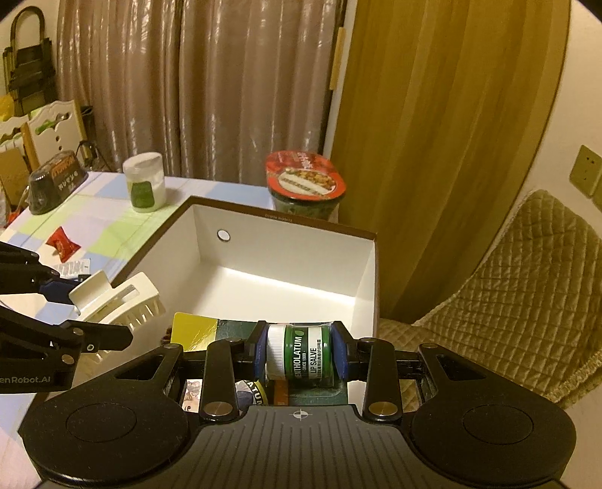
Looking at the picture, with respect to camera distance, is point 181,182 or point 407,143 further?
point 181,182

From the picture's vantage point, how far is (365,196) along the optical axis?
62.6 cm

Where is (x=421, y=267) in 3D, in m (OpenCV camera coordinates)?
(0.343, 0.018, 0.748)

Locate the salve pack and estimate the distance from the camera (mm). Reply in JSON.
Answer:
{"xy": [307, 354], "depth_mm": 123}

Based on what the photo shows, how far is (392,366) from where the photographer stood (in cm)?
7.8

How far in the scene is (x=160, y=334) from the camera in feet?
1.01

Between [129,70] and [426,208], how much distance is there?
1.61 metres

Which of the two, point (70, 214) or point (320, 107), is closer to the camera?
point (70, 214)

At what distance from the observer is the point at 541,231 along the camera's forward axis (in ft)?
1.34

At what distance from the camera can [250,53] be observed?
1.08 meters

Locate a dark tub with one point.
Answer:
[57, 181]

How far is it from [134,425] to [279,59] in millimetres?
1415

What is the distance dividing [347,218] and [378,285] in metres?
0.42

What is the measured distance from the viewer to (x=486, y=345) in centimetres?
50.4

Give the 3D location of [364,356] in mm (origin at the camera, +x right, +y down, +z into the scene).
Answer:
(23, 35, 97)

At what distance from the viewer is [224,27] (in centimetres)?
97.1

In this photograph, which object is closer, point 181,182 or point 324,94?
point 181,182

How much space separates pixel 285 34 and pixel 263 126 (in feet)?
1.64

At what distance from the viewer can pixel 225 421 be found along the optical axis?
0.05 metres
